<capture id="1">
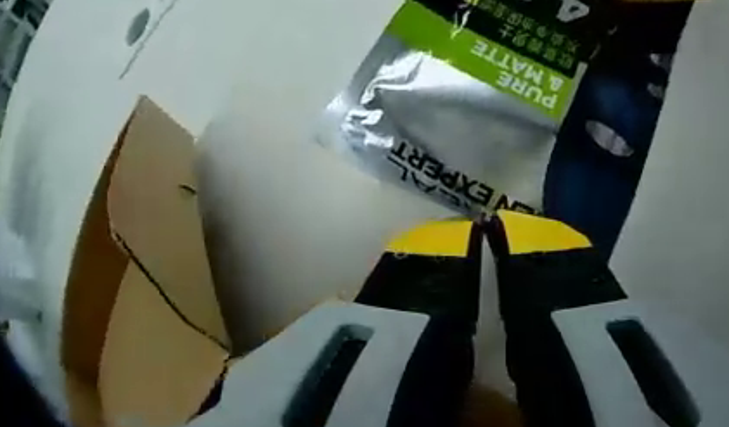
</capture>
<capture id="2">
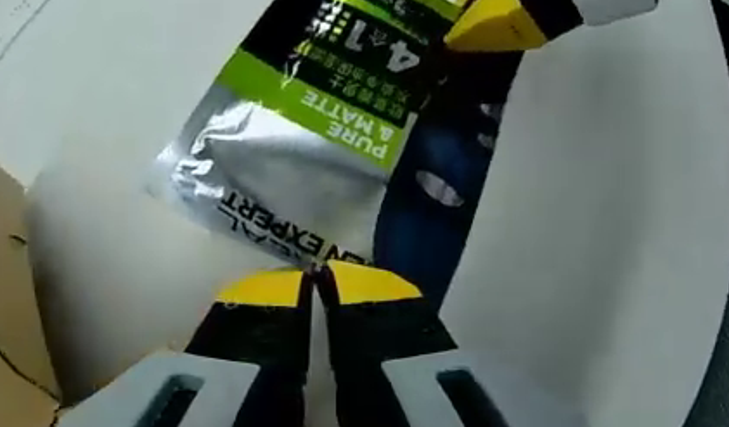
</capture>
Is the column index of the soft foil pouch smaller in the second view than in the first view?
Yes.
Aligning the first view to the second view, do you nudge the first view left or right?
Left.
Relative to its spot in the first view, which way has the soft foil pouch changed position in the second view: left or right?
Left.
